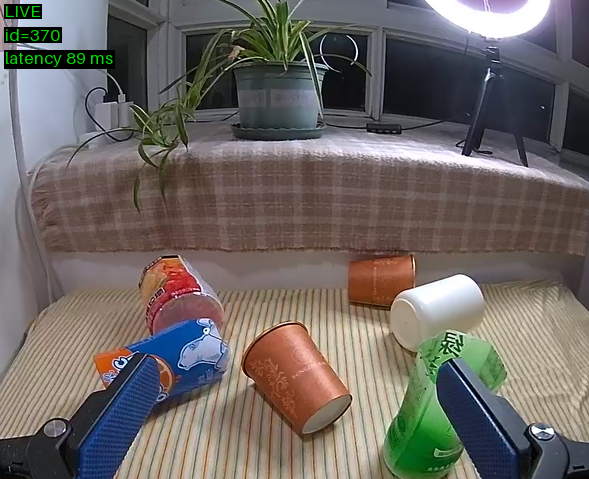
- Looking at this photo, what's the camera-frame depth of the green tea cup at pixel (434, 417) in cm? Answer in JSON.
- {"result_cm": 17.3}
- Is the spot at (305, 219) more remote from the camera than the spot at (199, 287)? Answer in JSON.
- {"result": true}
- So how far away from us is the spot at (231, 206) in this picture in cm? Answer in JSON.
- {"result_cm": 40.5}
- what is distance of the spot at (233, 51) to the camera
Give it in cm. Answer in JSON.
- {"result_cm": 39.6}
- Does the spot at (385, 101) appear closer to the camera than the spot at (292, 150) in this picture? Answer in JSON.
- {"result": false}
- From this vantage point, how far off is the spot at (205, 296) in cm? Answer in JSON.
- {"result_cm": 32.0}
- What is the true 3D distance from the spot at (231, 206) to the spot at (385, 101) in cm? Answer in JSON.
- {"result_cm": 88.5}
